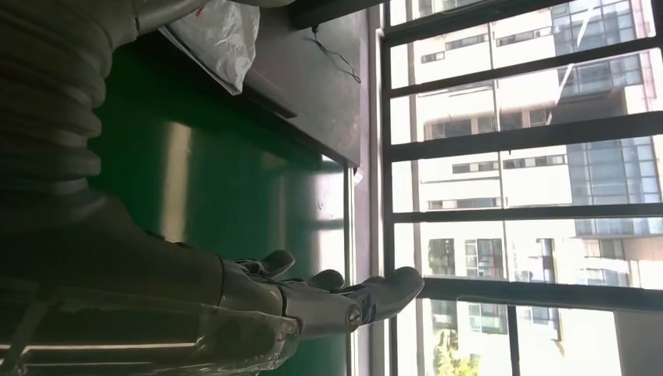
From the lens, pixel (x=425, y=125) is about 188 centimeters away.
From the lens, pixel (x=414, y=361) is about 179 centimeters away.
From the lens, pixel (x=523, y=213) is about 160 centimeters away.
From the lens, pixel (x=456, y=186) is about 177 centimeters away.
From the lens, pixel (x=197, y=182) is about 37 centimeters away.
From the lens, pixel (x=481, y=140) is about 173 centimeters away.
